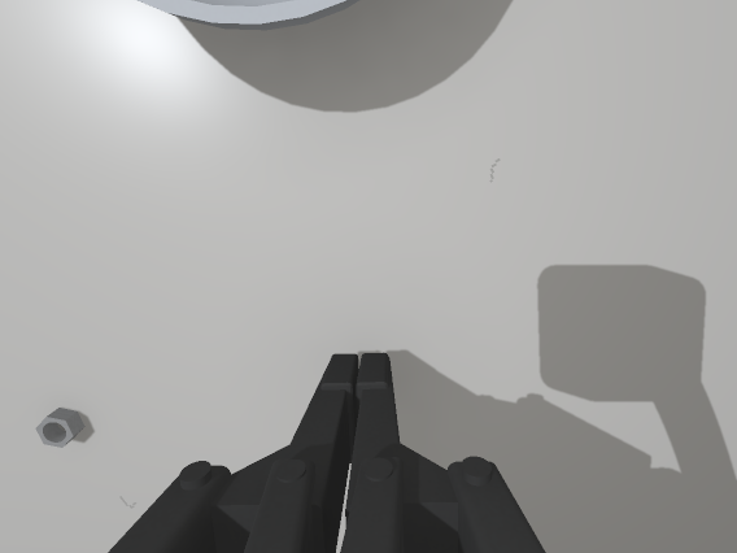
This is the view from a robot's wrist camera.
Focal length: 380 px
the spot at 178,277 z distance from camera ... 11cm
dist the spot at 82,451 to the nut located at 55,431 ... 1cm
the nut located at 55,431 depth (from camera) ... 12cm
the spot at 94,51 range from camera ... 10cm
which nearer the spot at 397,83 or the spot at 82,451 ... the spot at 397,83
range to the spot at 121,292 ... 12cm
